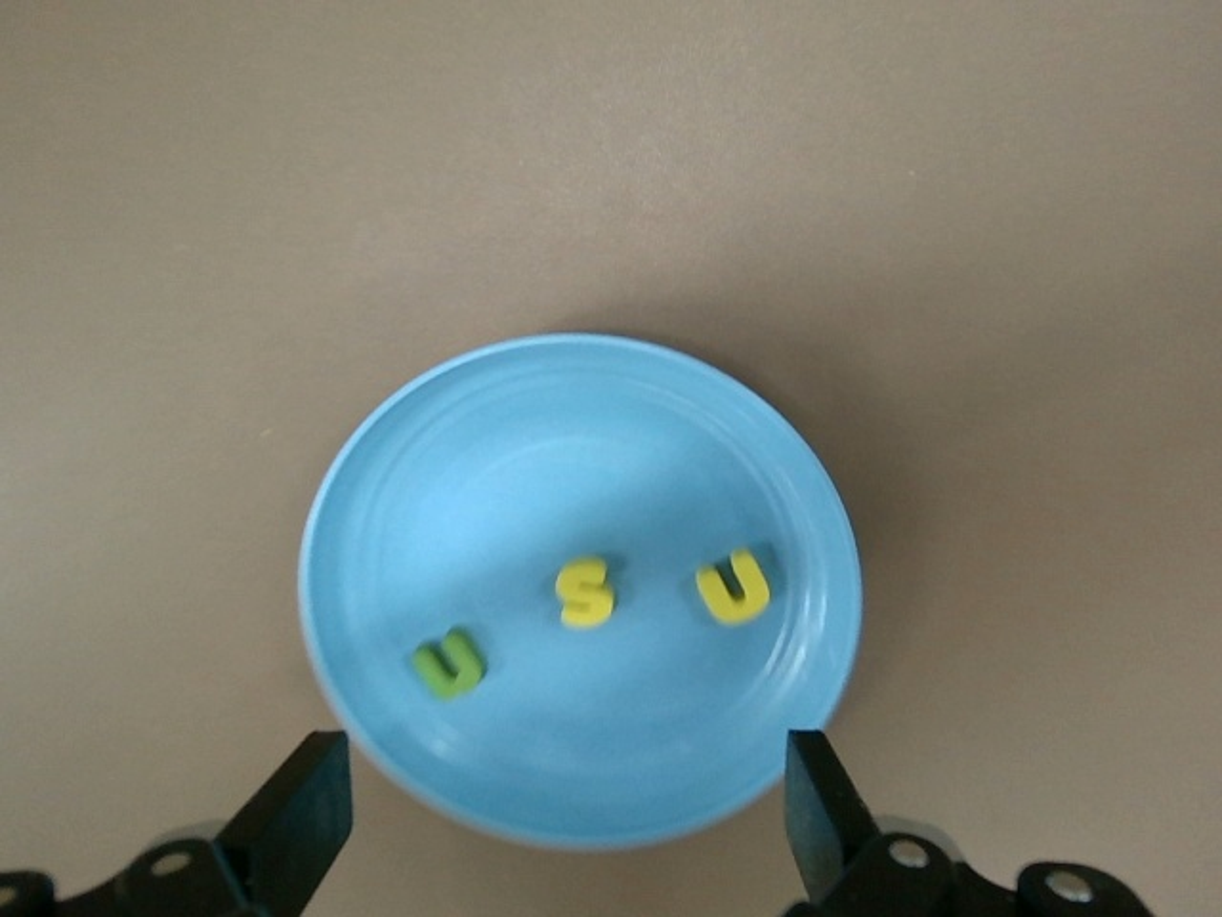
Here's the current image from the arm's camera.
> Does moving the olive-green arch letter at (449, 665) a short way to the right in the image take it farther from the yellow arch letter at (736, 587)?
no
> If held right in front of the wrist camera, which would block less of the view, the olive-green arch letter at (449, 665) or the blue plate at (575, 480)?
the olive-green arch letter
> Suppose the olive-green arch letter at (449, 665) got nudged directly away from the yellow arch letter at (736, 587). Would it move to the left or right in the image?
left
> Could the robot's hand less easily wrap fully around the olive-green arch letter at (449, 665) than around the blue plate at (575, 480)?
no
